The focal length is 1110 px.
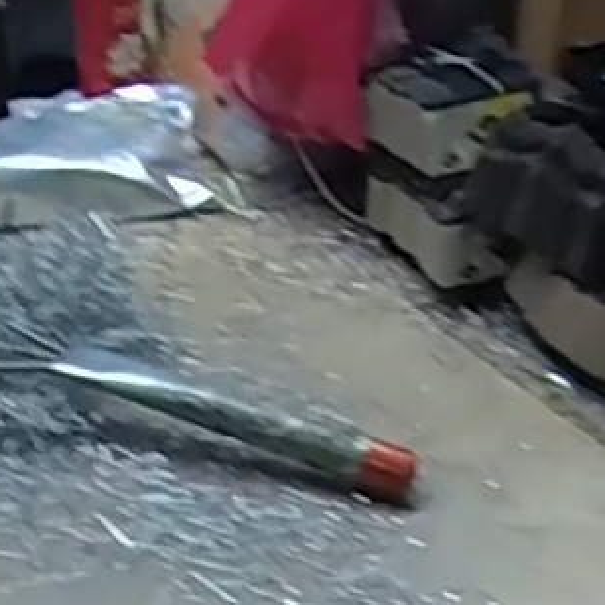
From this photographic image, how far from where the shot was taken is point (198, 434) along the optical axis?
64.8cm

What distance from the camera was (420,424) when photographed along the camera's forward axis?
0.690 m

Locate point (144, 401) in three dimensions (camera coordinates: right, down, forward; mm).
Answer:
(-93, 58, 654)

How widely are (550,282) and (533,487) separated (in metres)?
0.140

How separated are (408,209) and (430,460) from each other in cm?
22.2

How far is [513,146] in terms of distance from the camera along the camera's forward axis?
722 mm

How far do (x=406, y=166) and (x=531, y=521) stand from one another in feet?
0.922

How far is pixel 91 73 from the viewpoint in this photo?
1045mm

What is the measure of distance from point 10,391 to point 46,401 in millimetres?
21

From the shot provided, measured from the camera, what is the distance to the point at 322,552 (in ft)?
1.888

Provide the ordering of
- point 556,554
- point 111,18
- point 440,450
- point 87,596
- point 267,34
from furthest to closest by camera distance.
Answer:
point 111,18 → point 267,34 → point 440,450 → point 556,554 → point 87,596

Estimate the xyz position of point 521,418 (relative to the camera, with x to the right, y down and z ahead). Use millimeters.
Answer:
(131, 70, 699)

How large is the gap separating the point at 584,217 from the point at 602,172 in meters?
0.028

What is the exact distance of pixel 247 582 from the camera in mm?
555

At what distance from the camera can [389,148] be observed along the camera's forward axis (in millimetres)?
806

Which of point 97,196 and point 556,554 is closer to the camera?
point 556,554

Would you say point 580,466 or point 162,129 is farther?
point 162,129

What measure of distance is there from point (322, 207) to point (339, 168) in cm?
3.4

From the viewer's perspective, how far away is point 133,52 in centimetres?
102.6

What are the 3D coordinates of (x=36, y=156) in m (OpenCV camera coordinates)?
(-0.211, -0.116, 0.863)

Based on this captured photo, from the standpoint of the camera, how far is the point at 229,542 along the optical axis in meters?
0.580

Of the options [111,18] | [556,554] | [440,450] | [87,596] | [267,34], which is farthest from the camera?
[111,18]

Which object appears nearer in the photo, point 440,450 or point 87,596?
point 87,596
